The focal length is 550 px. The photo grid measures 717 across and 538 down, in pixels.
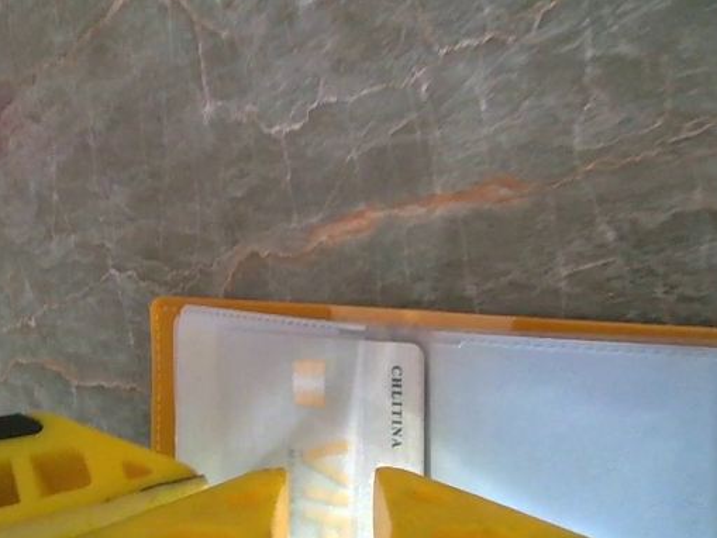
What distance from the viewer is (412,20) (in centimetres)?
12.5

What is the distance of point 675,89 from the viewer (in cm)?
10.2

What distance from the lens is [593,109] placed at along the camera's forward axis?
0.355ft

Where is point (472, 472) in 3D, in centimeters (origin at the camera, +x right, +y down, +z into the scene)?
(2.4, 4.2, 11.4)

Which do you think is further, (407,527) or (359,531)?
(359,531)

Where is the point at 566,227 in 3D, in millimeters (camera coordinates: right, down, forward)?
(41, -8, 111)

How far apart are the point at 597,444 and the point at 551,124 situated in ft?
0.204

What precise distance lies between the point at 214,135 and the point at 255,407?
7.5 cm

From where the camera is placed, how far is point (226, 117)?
15.0 centimetres

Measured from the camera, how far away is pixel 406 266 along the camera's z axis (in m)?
0.127

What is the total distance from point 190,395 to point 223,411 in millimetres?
12

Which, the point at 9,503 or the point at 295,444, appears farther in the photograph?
the point at 295,444

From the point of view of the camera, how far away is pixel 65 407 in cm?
18.7

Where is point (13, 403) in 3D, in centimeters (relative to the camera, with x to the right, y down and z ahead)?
(-13.2, 5.2, 20.2)

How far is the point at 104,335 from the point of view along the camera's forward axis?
0.576 feet

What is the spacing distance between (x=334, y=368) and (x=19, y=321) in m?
0.142

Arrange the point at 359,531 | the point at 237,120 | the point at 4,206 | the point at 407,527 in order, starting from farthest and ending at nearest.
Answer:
the point at 4,206, the point at 237,120, the point at 359,531, the point at 407,527

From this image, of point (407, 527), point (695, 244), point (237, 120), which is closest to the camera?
point (407, 527)

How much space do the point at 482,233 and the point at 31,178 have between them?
6.44 inches

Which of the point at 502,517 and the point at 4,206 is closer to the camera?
the point at 502,517

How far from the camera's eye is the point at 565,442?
10.6 cm

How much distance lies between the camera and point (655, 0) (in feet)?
0.339
